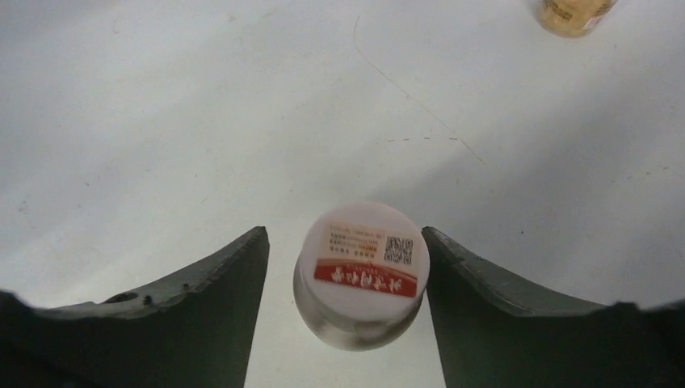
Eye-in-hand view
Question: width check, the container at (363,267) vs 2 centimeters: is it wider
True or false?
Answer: true

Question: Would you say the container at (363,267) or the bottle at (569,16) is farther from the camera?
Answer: bottle

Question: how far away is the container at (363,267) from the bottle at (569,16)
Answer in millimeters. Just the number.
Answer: 311

